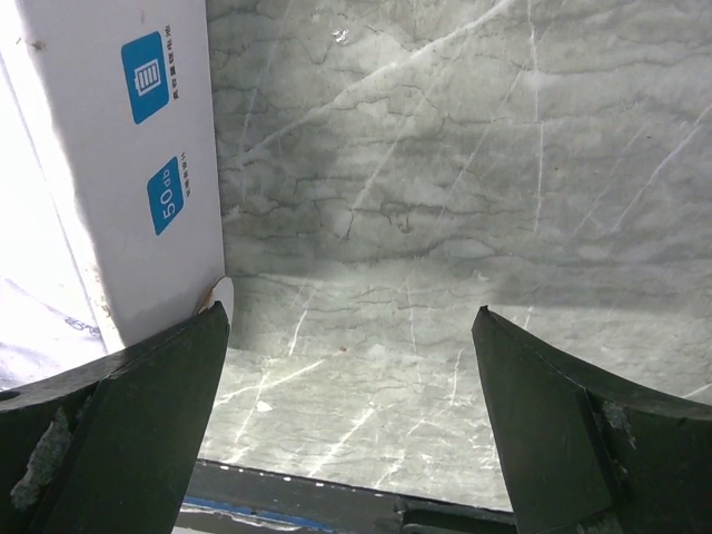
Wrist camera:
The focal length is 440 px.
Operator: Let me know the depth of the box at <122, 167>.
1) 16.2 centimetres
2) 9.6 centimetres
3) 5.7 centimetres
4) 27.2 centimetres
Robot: 2)
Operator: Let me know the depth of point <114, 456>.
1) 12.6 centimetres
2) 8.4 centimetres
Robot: 2)
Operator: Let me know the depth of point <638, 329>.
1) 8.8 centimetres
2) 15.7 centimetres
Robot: 2)
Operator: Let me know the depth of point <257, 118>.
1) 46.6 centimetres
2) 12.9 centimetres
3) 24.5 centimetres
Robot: 2)
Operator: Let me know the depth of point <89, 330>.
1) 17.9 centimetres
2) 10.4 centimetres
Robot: 2)
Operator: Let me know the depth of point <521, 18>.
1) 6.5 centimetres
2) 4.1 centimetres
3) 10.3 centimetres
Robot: 3)
